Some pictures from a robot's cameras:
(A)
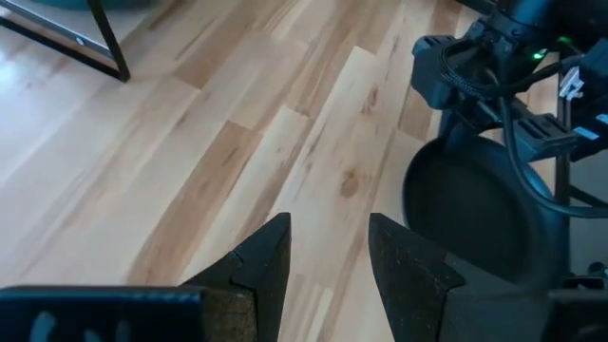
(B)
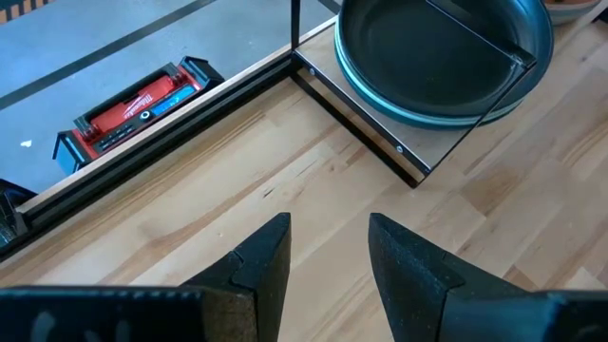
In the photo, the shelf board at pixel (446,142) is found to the right of the gripper.
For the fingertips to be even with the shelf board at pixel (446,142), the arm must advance 0.195 m.
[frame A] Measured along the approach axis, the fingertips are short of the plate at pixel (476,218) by 0.221 m.
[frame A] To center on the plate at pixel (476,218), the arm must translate right.
